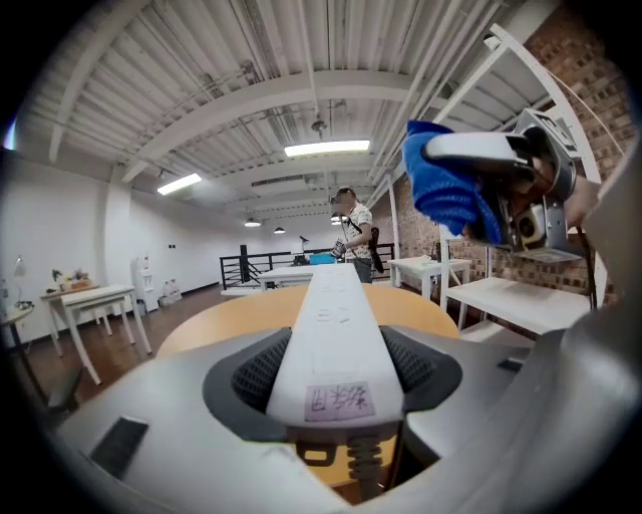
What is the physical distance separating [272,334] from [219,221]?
505.4 cm

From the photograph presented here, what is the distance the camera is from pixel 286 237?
14.676ft

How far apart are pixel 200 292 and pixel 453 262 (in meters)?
4.943

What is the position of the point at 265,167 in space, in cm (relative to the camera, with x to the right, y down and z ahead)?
(-130.4, -176.7, 272.5)

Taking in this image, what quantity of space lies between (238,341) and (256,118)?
2.621 metres

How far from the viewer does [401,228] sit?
9.913 feet

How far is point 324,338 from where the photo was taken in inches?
3.22

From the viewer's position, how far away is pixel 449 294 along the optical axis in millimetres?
909

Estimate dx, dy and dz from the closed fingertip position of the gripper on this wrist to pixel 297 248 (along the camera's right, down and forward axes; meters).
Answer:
(-0.479, -0.127, 2.118)

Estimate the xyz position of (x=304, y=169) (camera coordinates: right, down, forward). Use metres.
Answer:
(-0.487, -1.666, 2.751)

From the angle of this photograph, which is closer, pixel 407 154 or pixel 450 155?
pixel 450 155

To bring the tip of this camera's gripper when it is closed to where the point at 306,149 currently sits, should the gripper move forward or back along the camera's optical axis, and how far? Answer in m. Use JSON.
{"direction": "forward", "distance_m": 1.673}

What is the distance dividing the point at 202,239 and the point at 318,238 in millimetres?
3242

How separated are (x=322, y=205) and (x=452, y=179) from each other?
459.8 cm

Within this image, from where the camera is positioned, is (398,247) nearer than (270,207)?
Yes

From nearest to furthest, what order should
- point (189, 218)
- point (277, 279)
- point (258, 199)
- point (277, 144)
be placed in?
1. point (277, 279)
2. point (277, 144)
3. point (189, 218)
4. point (258, 199)

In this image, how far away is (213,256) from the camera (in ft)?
11.868

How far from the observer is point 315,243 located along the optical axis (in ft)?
14.451

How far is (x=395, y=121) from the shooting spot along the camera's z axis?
1.609 metres

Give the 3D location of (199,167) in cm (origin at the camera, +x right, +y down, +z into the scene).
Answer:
(-258.1, -171.5, 221.8)

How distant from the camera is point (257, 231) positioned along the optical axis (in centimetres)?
466.6

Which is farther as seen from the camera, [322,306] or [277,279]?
[277,279]

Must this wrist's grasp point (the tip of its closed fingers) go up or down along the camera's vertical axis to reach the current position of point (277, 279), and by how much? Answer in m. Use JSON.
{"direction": "down", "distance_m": 0.211}

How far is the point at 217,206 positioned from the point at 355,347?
5.151m

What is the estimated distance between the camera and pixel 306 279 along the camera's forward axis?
4.872 ft

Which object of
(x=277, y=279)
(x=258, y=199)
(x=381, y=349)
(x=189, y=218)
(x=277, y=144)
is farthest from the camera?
(x=258, y=199)

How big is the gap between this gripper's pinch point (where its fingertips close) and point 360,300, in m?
0.024
